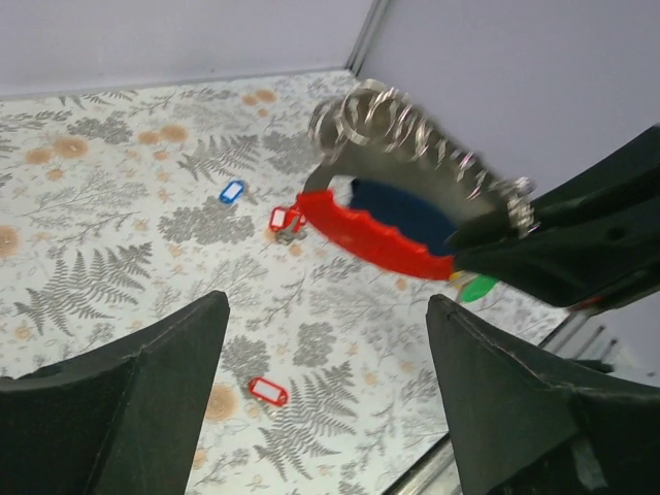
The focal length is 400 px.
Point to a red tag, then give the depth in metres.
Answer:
[284,219], 0.611 metres

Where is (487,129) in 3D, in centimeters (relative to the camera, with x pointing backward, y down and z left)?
(-78.4, -24.3, -30.4)

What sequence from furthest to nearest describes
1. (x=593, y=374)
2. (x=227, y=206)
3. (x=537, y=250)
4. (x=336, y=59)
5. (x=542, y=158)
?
(x=336, y=59), (x=542, y=158), (x=227, y=206), (x=537, y=250), (x=593, y=374)

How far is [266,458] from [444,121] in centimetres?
71.9

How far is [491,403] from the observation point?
9.3 cm

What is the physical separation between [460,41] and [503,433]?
0.843m

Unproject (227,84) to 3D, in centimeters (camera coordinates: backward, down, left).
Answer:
(-75.6, -32.0, 19.9)

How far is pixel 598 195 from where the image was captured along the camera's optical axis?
20.9 centimetres

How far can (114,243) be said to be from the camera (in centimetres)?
50.1

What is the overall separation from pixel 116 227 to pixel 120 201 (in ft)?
0.141

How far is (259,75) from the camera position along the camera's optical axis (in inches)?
31.96

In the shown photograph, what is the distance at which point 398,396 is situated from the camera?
0.518 metres

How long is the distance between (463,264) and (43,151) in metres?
0.580

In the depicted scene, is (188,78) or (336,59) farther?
(336,59)

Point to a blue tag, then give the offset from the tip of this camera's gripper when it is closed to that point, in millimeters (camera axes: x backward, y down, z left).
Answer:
(231, 192), offset (-457, -110, 149)

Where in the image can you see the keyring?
(376,237)

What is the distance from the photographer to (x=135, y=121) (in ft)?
2.058

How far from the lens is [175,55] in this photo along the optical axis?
68.7 cm

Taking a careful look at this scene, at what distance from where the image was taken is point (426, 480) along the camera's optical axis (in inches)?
18.57

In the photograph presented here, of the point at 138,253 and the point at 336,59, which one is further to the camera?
the point at 336,59
